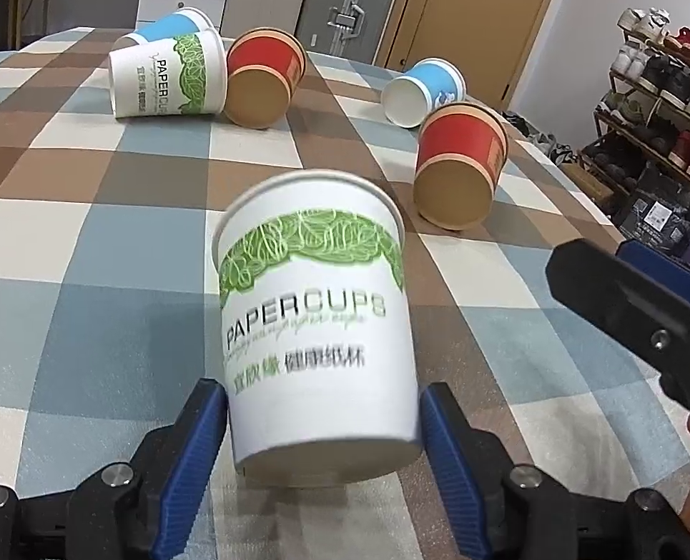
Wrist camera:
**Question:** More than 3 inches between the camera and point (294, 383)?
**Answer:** Yes.

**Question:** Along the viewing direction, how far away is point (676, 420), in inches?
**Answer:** 9.6

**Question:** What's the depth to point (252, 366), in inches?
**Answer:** 4.4

